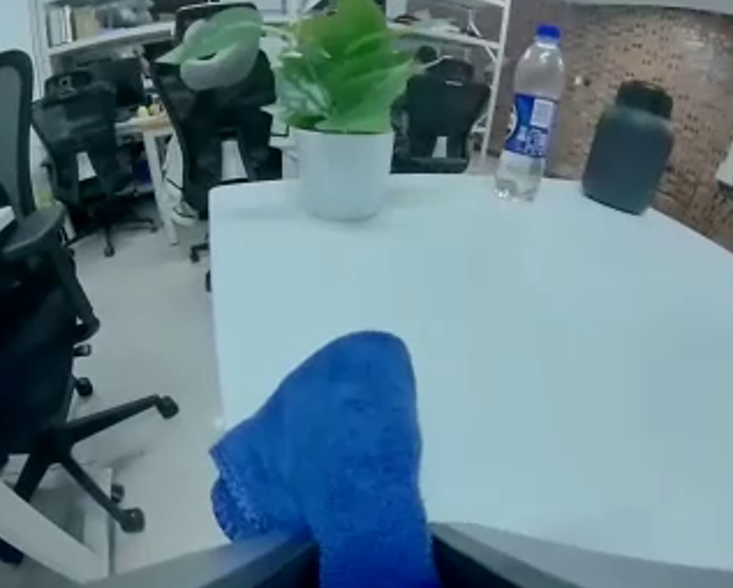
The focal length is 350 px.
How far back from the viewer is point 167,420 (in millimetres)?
987

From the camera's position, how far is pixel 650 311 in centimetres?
25.7

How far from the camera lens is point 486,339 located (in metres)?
0.205

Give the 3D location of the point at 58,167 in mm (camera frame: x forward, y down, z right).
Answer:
(1593, -787, -1731)

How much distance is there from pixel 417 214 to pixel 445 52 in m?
4.063

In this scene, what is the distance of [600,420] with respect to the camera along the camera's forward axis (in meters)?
0.154

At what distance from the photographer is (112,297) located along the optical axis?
5.106 ft

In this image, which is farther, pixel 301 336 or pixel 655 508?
pixel 301 336

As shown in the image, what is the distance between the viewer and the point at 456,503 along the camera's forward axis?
0.379 ft

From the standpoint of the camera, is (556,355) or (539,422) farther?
(556,355)

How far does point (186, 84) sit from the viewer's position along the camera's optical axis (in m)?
1.136

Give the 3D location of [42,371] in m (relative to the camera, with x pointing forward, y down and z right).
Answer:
(0.492, 0.120, -0.597)

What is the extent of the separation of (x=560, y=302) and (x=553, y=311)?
0.019 m

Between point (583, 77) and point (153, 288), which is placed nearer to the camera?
point (153, 288)

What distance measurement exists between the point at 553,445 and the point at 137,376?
1388 mm

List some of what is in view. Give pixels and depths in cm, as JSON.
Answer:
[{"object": "blue cloth", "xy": [338, 438], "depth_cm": 9.5}]

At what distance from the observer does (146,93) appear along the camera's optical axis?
90.96 inches

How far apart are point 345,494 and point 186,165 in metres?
1.581
